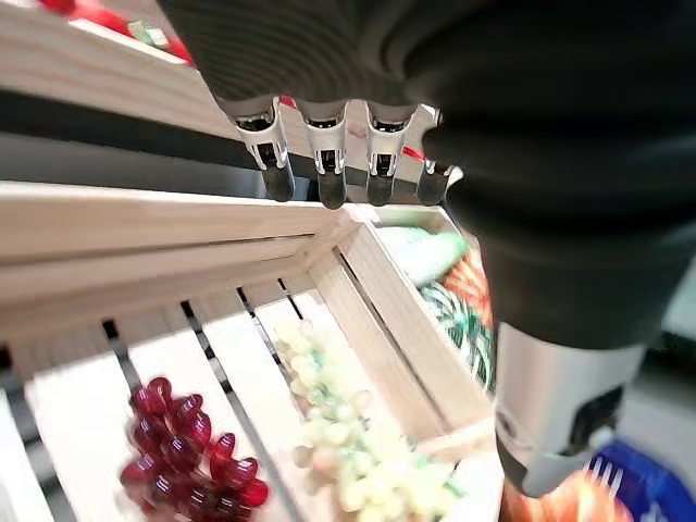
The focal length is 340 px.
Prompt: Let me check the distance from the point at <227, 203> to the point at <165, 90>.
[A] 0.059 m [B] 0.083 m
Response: [B] 0.083 m

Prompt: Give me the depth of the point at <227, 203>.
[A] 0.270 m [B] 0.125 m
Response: [A] 0.270 m

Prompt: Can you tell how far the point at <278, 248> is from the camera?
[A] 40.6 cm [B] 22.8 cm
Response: [A] 40.6 cm

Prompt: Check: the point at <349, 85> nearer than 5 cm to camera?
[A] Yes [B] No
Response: [B] No

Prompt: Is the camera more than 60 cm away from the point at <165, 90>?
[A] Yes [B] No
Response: [B] No

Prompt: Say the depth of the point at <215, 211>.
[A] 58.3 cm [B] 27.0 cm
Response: [B] 27.0 cm

